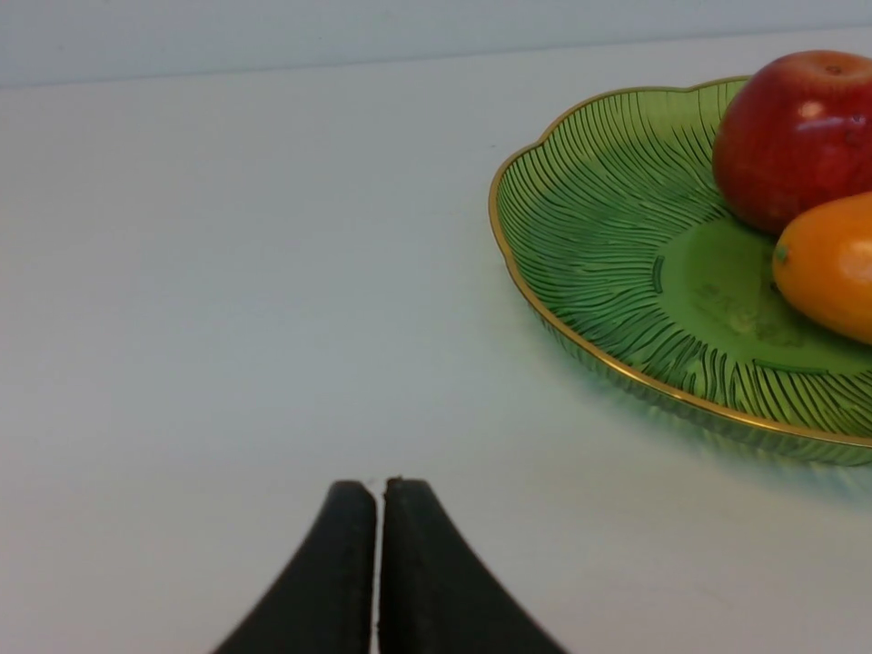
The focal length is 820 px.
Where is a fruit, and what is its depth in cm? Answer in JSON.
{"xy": [867, 267], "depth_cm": 29.3}
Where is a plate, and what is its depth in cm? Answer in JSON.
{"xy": [593, 264], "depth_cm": 36.2}
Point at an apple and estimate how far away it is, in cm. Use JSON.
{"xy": [811, 135], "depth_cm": 33.4}
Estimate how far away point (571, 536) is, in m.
0.266
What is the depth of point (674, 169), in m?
0.399
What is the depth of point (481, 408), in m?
0.310
